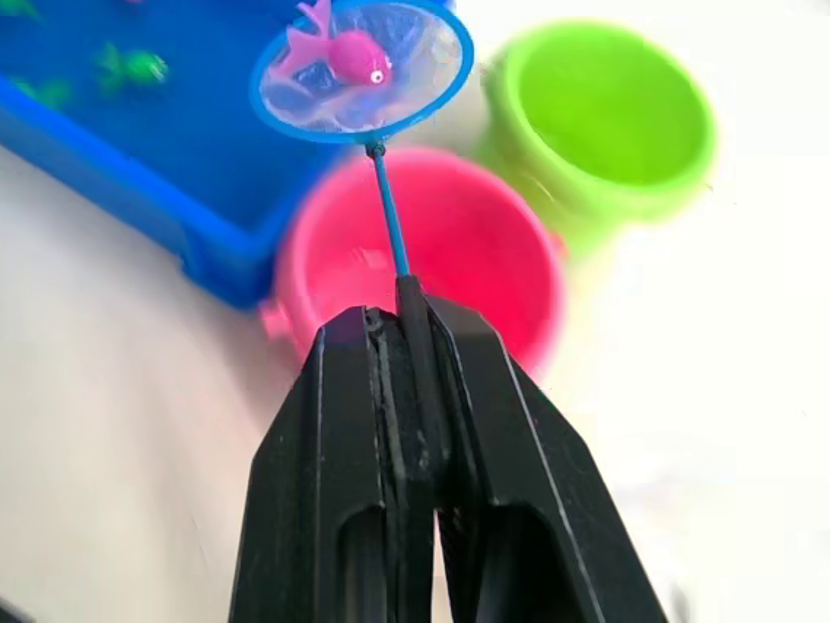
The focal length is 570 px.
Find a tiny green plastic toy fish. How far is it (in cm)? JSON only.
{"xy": [145, 69], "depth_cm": 30.9}
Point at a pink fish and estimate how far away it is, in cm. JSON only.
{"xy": [358, 62], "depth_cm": 19.4}
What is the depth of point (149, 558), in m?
0.25
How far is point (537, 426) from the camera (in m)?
0.06
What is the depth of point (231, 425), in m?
0.27
